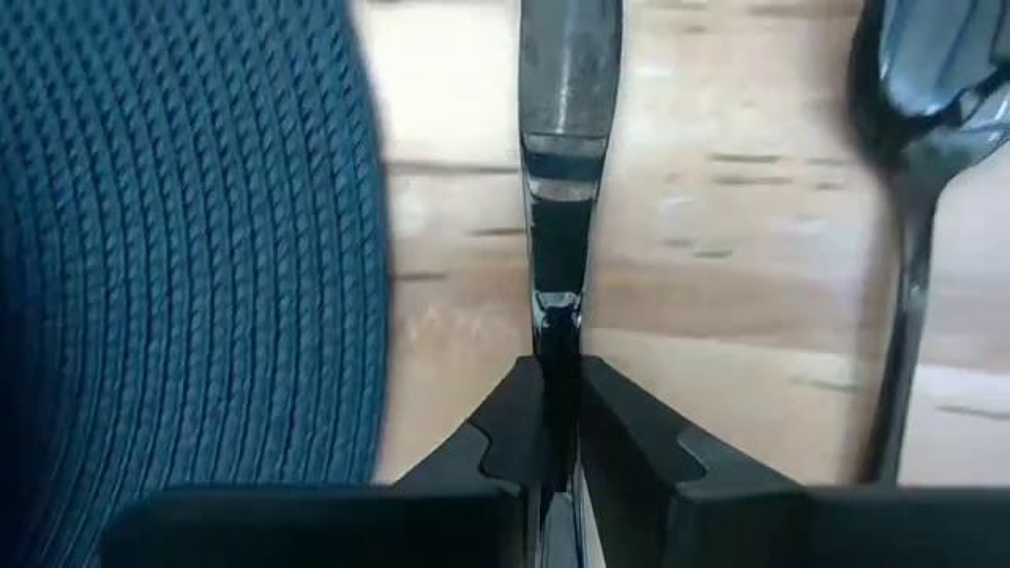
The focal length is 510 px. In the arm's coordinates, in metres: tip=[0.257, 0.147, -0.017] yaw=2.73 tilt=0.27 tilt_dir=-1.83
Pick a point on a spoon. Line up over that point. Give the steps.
Spoon: at (931, 144)
Going straight down, the gripper lands at: (554, 371)
Offset right in the picture ≈ 0.070 m
Offset up in the picture ≈ 0.047 m
Picture right, in the arm's axes = (cos(yaw), sin(yaw)) = (cos(2.73), sin(2.73)) = (-0.916, 0.400)
Picture up, in the arm's axes = (-sin(yaw), cos(yaw)) = (-0.400, -0.916)
Move = offset right * picture right + offset up * picture up = 0.070 * (-0.916, 0.400) + 0.047 * (-0.400, -0.916) = (-0.083, -0.015) m
Target = tip + move = (0.257, 0.147) + (-0.083, -0.015) = (0.174, 0.132) m
Distance to move = sqrt((-0.083)^2 + (-0.015)^2) = 0.084 m
Lined up already (within 0.02 m)? 0.084 >= 0.02, so no
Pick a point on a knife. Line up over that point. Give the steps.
Knife: at (567, 95)
Going straight down, the gripper lands at: (554, 371)
Offset right in the picture ≈ 0.002 m
Offset up in the picture ≈ 0.058 m
Picture right, in the arm's axes = (cos(yaw), sin(yaw)) = (cos(2.73), sin(2.73)) = (-0.916, 0.400)
Picture up, in the arm's axes = (-sin(yaw), cos(yaw)) = (-0.400, -0.916)
Move = offset right * picture right + offset up * picture up = 0.002 * (-0.916, 0.400) + 0.058 * (-0.400, -0.916) = (-0.025, -0.052) m
Target = tip + move = (0.257, 0.147) + (-0.025, -0.052) = (0.232, 0.095) m
Distance to move = sqrt((-0.025)^2 + (-0.052)^2) = 0.058 m
Lined up already (within 0.02 m)? 0.058 >= 0.02, so no
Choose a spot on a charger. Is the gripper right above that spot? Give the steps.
Charger: at (175, 237)
Going straight down, the gripper lands at: (554, 371)
Offset right in the picture ≈ -0.085 m
Offset up in the picture ≈ 0.028 m
Picture right, in the arm's axes = (cos(yaw), sin(yaw)) = (cos(2.73), sin(2.73)) = (-0.916, 0.400)
Picture up, in the arm's axes = (-sin(yaw), cos(yaw)) = (-0.400, -0.916)
Move = offset right * picture right + offset up * picture up = -0.085 * (-0.916, 0.400) + 0.028 * (-0.400, -0.916) = (0.067, -0.060) m
Target = tip + move = (0.257, 0.147) + (0.067, -0.060) = (0.324, 0.087) m
Distance to move = sqrt(0.067^2 + (-0.060)^2) = 0.090 m
Lined up (within 0.02 m)? 0.090 >= 0.02, so no
